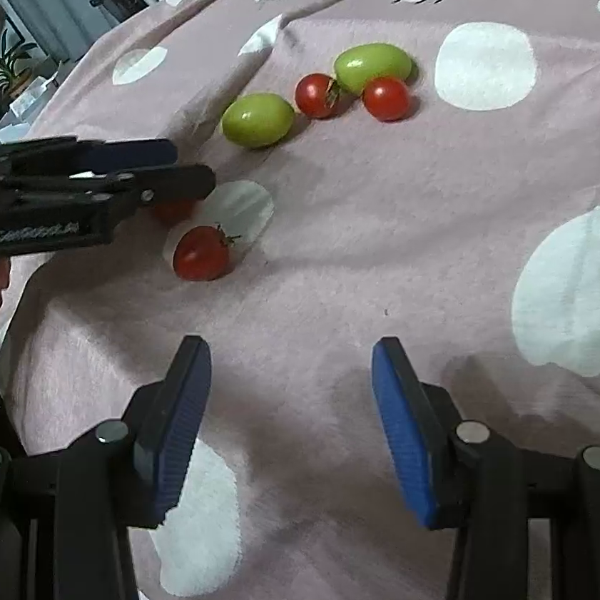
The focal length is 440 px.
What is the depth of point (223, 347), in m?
0.198
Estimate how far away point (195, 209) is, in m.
0.270
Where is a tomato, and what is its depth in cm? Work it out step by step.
Location: (203, 253)
Edge pixels: (173, 252), (231, 252)
Apparent size = 231 - 173 = 58 px
Physical size ≈ 3.1 cm
Distance from the camera = focal length * physical size / apparent size = 440 * 3.1 / 58 = 23.5 cm
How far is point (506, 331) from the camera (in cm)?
15.0
